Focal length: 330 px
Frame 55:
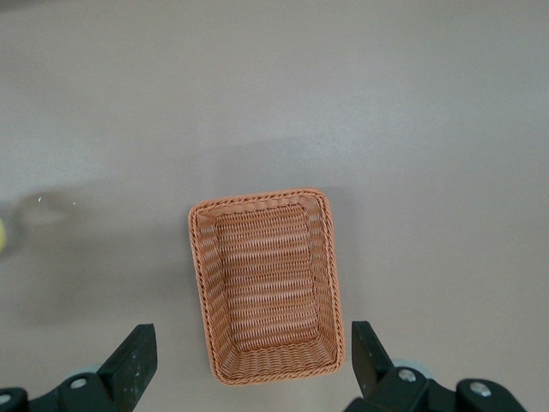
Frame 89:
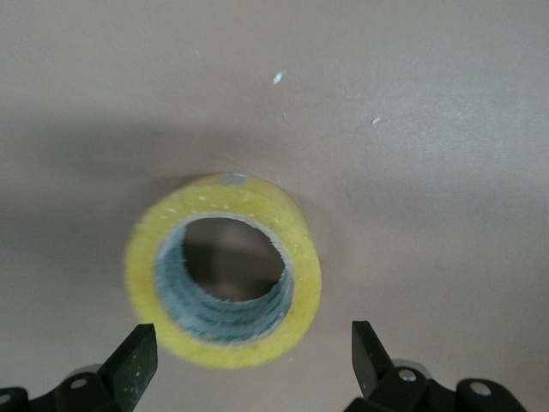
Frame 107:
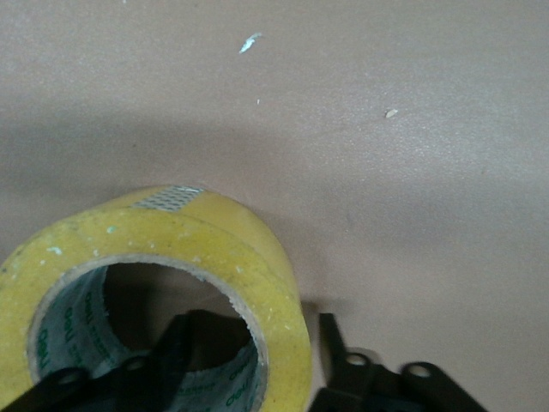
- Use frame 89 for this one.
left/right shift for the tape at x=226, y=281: Left by 0.9 inches.
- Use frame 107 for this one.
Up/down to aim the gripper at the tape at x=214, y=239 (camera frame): Up.
